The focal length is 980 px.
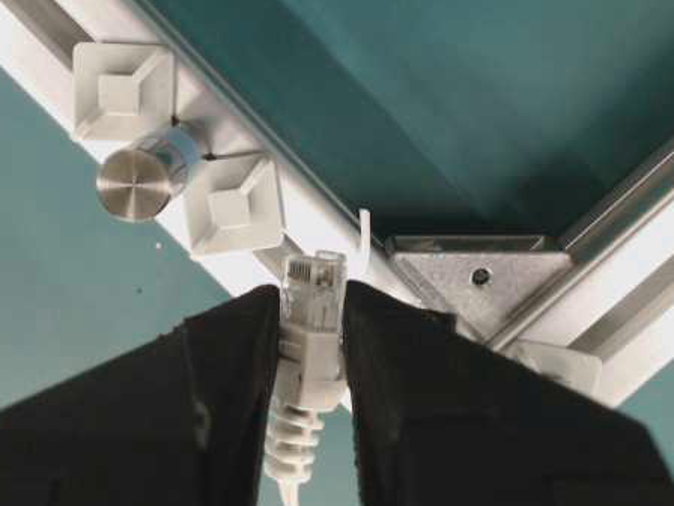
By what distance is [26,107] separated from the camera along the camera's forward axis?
0.764ft

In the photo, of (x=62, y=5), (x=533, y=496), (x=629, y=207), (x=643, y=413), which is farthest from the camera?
(x=643, y=413)

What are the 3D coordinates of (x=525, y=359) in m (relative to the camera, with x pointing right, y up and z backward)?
(0.041, -0.023, -0.215)

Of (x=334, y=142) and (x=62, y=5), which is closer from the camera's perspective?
(x=62, y=5)

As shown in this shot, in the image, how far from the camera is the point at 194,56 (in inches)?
8.21

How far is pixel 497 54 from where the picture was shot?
0.758 ft

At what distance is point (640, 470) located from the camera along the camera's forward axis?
8.2cm

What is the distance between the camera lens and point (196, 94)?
201mm

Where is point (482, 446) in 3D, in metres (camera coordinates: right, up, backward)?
(0.013, -0.017, -0.085)

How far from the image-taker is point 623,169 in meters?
0.237

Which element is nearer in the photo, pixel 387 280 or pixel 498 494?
pixel 498 494

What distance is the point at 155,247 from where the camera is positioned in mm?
240

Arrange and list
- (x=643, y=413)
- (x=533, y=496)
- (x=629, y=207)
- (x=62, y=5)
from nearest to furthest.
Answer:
(x=533, y=496) → (x=62, y=5) → (x=629, y=207) → (x=643, y=413)

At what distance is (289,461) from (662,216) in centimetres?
10.1

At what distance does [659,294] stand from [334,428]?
0.087 m

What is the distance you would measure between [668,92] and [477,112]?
0.045 meters

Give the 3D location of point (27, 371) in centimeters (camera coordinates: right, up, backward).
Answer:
(-7.8, -3.0, -24.5)

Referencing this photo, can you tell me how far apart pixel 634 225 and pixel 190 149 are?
0.098 m

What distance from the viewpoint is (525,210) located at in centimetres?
23.8

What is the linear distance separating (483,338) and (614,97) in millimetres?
66

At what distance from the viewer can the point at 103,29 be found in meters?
0.199

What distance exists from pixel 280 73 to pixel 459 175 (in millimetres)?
49

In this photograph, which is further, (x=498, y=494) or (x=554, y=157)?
(x=554, y=157)
